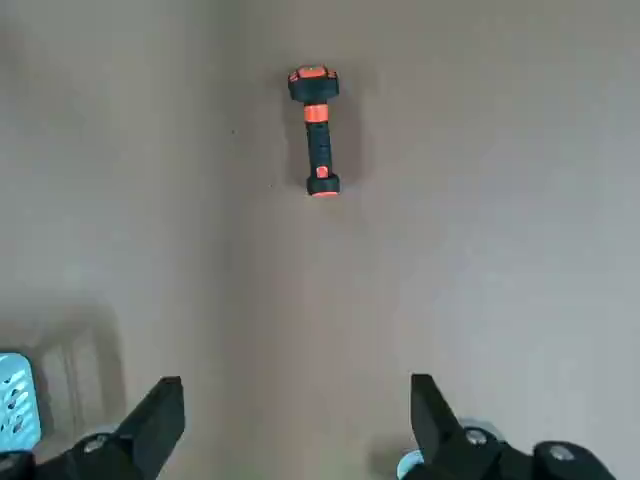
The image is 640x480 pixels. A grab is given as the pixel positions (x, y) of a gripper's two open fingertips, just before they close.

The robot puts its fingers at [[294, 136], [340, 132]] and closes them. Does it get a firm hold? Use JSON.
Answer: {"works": true}

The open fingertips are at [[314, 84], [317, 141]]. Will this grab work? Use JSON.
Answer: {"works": false, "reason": "too_narrow"}

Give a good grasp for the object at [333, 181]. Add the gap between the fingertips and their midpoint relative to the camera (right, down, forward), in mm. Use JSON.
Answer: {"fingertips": [[299, 136], [336, 132]], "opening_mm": 53, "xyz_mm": [-5, -156, 560]}

